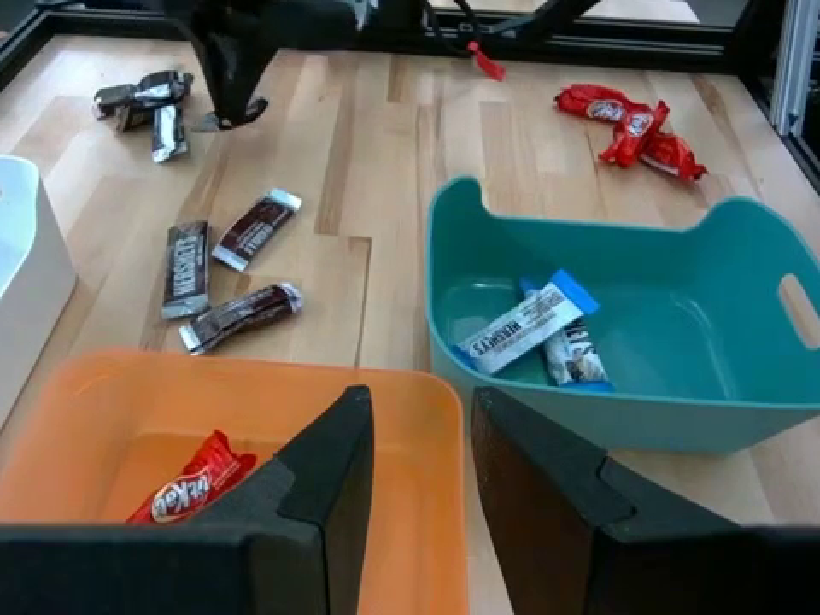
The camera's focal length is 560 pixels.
Seen from the camera, to align the gripper with the red candy @ column 667, row 154, should I move the red candy @ column 667, row 154 right or left? Format: JSON
=> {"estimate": "left"}
Turned upside down by a half turn, would the image show the red candy @ column 667, row 154 in its left half? Format: JSON
=> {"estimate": "yes"}
